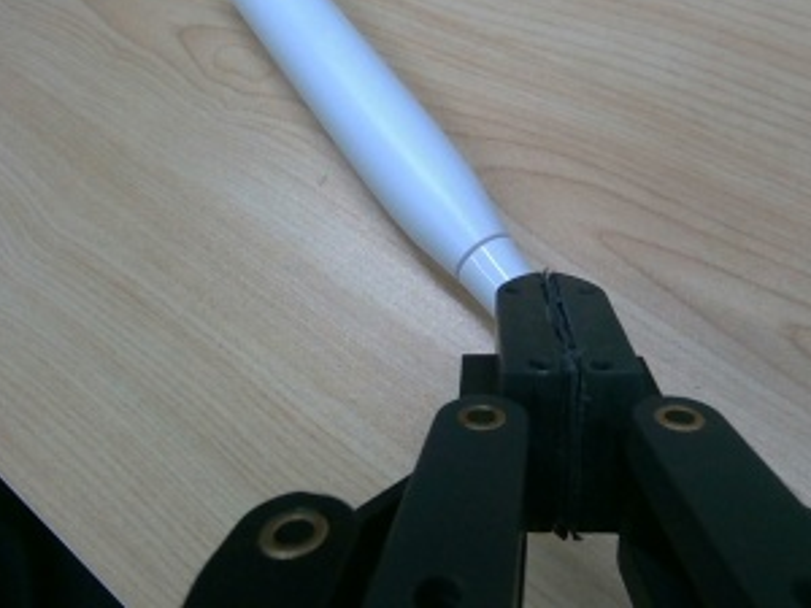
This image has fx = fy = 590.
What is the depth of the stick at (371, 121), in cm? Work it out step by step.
Real size ~ 2.3 cm
Edge pixels: (339, 146), (409, 94)
Apparent size = sqrt((409 - 339)**2 + (146 - 94)**2) = 87 px
Distance = focal length * real size / apparent size = 590 * 2.3 / 87 = 15.6 cm
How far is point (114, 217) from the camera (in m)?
0.175
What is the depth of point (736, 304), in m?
0.142
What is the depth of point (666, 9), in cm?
18.1
